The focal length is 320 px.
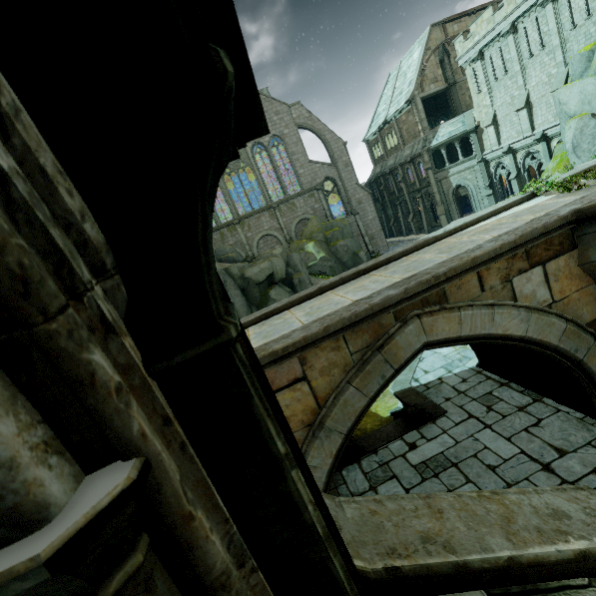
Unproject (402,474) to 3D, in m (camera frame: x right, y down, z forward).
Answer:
(2.73, 4.60, 8.27)

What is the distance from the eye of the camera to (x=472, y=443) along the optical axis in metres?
8.35

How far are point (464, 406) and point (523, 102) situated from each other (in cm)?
2881

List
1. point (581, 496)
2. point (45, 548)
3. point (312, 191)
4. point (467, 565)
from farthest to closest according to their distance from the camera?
point (312, 191)
point (581, 496)
point (467, 565)
point (45, 548)

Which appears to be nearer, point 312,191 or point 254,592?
point 254,592

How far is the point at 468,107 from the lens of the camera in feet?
118

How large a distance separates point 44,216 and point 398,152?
46371mm

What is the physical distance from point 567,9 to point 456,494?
110 ft

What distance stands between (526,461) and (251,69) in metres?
9.44

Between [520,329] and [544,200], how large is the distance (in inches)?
207

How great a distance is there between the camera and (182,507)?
0.60 m

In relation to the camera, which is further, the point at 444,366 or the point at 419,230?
the point at 419,230

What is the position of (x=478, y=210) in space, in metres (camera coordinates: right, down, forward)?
(19.26, -9.35, 34.60)

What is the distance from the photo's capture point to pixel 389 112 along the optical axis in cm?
4006

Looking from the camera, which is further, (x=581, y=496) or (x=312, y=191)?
(x=312, y=191)

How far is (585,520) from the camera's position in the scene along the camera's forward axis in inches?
88.6

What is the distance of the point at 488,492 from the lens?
2.44 metres

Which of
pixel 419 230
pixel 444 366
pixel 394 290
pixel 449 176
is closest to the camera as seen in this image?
pixel 394 290

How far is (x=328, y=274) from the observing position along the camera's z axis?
1361 inches

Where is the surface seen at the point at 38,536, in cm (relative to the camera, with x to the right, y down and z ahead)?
(-38, 35, 45)

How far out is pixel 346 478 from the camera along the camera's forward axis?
8844mm

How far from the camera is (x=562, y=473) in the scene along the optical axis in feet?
22.2

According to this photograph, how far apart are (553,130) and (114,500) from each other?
114 ft
